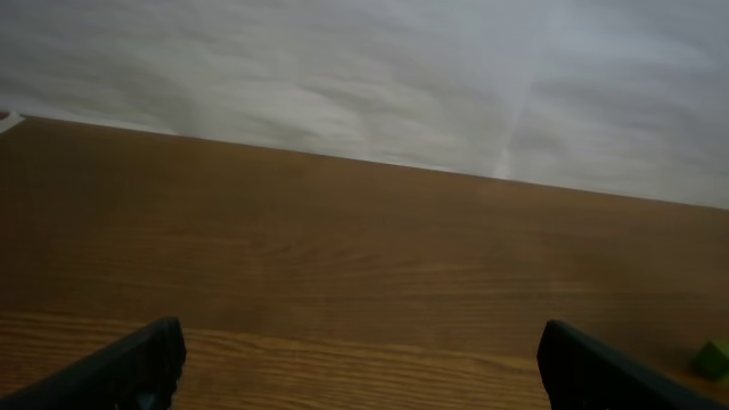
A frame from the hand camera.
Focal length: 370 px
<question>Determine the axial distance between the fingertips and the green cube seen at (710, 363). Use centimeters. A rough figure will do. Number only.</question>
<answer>18</answer>
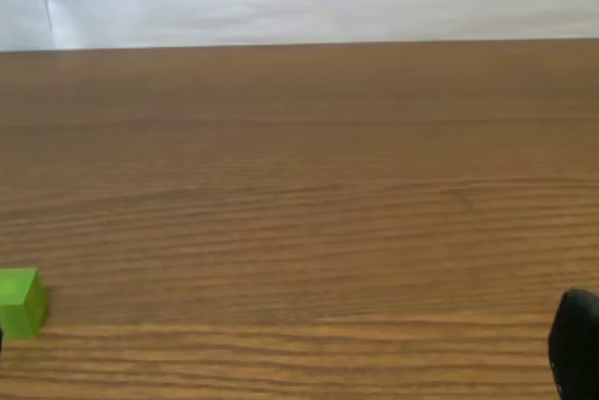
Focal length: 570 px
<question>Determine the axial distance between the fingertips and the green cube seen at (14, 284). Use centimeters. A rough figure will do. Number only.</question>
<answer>16</answer>
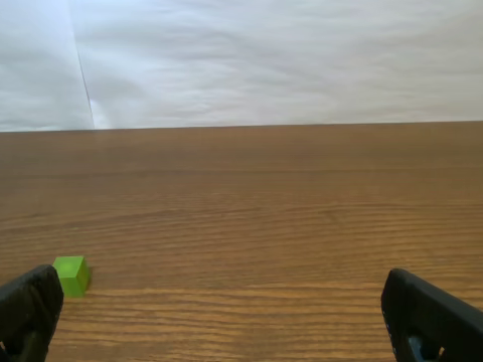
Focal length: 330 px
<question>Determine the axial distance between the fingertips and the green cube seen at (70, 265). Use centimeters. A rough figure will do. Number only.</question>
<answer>16</answer>
